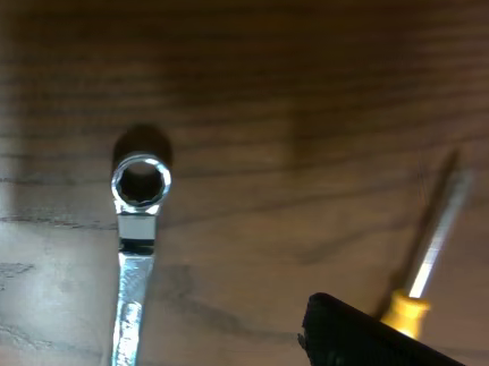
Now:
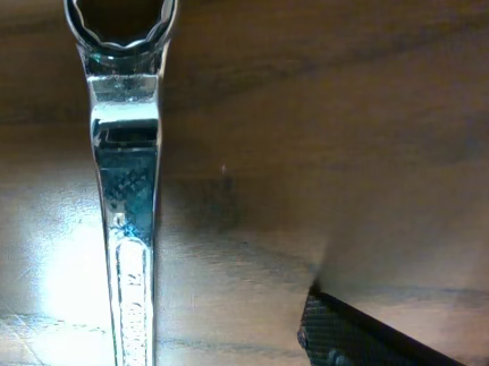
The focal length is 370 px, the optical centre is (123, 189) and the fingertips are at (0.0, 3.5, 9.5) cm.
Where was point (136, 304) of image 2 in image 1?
[128, 339]
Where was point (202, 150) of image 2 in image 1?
[174, 249]
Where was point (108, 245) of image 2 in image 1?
[117, 304]
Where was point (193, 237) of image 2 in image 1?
[165, 298]
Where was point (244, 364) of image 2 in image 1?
out of view
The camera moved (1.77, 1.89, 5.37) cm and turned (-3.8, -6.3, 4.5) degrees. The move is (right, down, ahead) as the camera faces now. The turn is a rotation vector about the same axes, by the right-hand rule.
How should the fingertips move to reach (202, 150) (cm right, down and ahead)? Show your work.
In image 1: (174, 249)
Lens distortion: small
Corrected for the turn = (174, 249) rotated by (3.8, 6.3, -4.5) degrees = (219, 219)
Parallax in y = 219 - 150 = 69 px
Pixels from centre = 219 - 189 = 30 px
Depth = (focal length * move down - pixels from centre * move ahead) / parallax = (370 * 1.89 - 30 * 5.37) / 69 = (699.3 - 161.1) / 69 = 538.2 / 69 = 7.8 cm
Right of the camera = (x - centre x) * depth / focal length = (202 - 123) * 7.8 / 370 = 1.7 cm
Down from the camera = (y - centre y) * depth / focal length = (150 - 189) * 7.8 / 370 = -0.8 cm
Offset = (right, down, depth) - fingertips = (1.7, -0.8, 7.8) - (0.0, 3.5, 9.5) = (1.7, -4.3, -1.7) cm
Is that point where the fingertips would close? no
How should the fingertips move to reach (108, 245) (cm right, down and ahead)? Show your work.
In image 1: (117, 304)
Lens distortion: small
Corrected for the turn = (117, 304) rotated by (3.8, 6.3, -4.5) degrees = (165, 277)
Parallax in x = 165 - 108 = 57 px
Pixels from centre = 165 - 123 = 42 px
Depth = (focal length * move right - pixels from centre * move ahead) / parallax = (370 * 1.77 - 42 * 5.37) / 57 = (654.9 - 225.54) / 57 = 429.36 / 57 = 7.5 cm
Right of the camera = (x - centre x) * depth / focal length = (108 - 123) * 7.5 / 370 = -0.3 cm
Down from the camera = (y - centre y) * depth / focal length = (245 - 189) * 7.5 / 370 = 1.1 cm
Offset = (right, down, depth) - fingertips = (-0.3, 1.1, 7.5) - (0.0, 3.5, 9.5) = (-0.3, -2.4, -2.0) cm
Is that point where the fingertips would close? no
